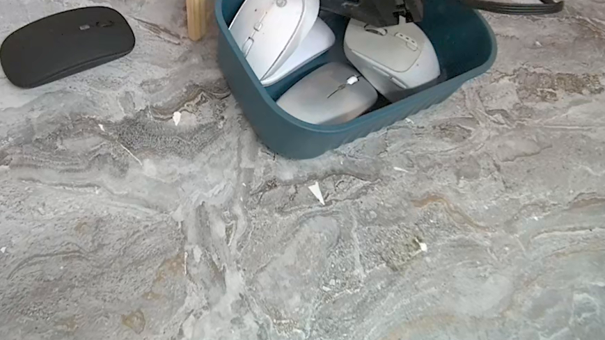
Longest visible extent of the black mouse at 71,40, in centimetres? Just the number. Answer: 10.6
